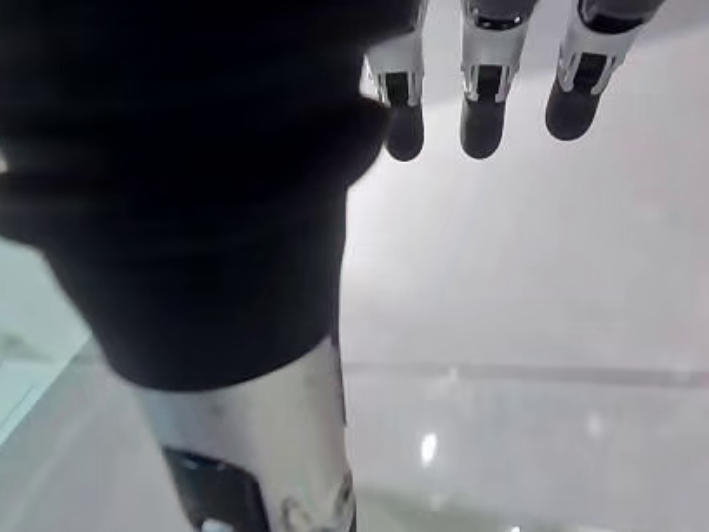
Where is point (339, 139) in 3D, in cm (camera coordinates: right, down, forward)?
(-0.2, -1.4, 6.0)

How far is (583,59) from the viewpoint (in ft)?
0.48

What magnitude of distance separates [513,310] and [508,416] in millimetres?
181

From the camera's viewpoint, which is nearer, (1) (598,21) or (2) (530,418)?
(1) (598,21)

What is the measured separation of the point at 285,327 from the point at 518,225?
2.972 feet

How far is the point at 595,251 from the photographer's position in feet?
2.61

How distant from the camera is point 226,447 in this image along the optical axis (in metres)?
0.07

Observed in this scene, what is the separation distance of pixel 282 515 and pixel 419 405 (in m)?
0.75

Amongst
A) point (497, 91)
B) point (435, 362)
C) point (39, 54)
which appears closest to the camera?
point (39, 54)

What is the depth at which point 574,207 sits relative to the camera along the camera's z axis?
87.1 cm

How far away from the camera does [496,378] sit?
74.8 centimetres

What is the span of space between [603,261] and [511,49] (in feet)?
2.46

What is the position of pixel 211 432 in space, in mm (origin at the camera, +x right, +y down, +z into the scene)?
(-18, 21, 66)

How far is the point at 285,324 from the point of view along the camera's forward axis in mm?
66

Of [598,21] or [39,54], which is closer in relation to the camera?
[39,54]

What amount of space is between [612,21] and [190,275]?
9.9cm

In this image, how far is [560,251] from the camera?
0.83m

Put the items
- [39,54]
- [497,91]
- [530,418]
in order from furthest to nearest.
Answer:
[530,418] → [497,91] → [39,54]

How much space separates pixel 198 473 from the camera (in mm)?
70

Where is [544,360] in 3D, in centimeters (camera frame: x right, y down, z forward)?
(27.2, 13.6, 72.7)

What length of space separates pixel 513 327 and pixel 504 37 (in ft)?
2.41

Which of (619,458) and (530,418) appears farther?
(530,418)

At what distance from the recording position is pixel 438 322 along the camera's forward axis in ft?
2.90
